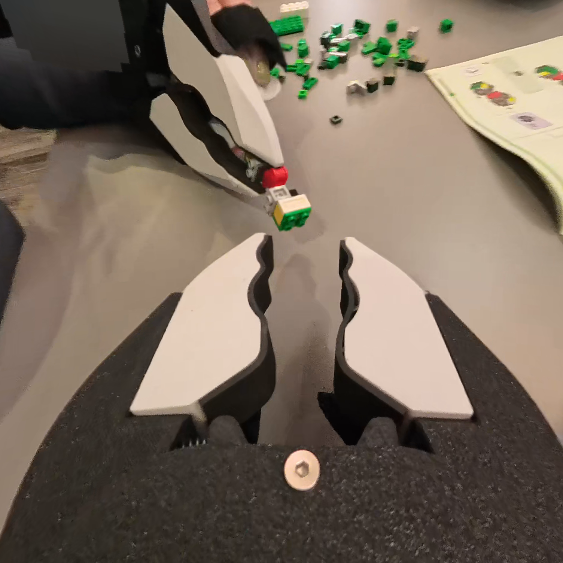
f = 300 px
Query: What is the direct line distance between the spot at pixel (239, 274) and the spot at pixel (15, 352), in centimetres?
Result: About 19.0 centimetres, straight-line.
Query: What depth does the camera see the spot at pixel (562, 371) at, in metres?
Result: Maybe 0.141 metres.
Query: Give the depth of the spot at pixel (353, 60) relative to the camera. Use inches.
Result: About 11.2 inches.
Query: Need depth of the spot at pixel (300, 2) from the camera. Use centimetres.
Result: Depth: 35.4 centimetres.
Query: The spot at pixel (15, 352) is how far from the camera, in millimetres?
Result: Depth: 208 millimetres.
